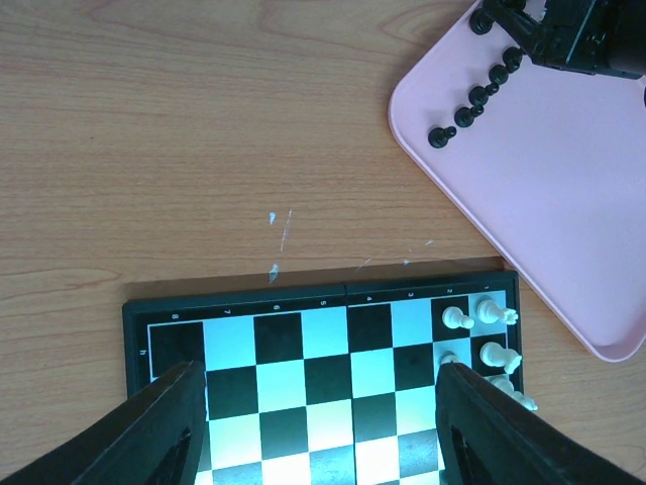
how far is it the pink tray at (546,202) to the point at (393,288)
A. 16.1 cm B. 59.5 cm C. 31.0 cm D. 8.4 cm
A.
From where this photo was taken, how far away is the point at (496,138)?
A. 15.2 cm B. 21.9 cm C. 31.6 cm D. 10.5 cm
C.
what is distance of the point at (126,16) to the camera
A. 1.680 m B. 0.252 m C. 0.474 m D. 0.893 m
B.
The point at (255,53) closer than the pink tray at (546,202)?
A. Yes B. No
A.
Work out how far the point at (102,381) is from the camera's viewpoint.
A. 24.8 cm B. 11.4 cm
A.
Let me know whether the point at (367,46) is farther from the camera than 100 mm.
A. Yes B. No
A.
